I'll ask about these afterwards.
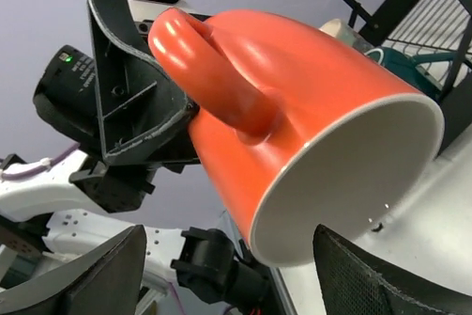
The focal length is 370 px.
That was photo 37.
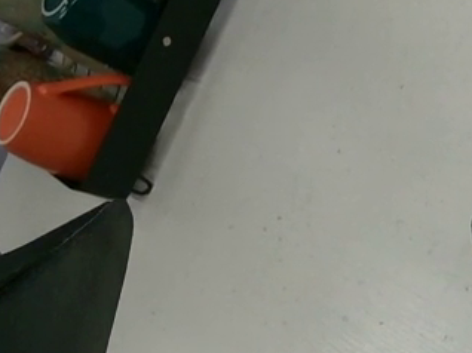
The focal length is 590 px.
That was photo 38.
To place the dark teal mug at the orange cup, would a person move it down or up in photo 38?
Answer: down
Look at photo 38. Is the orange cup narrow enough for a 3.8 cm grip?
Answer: no
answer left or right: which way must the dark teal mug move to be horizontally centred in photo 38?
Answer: right
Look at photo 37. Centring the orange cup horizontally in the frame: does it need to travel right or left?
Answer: left
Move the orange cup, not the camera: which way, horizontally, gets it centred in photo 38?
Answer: right
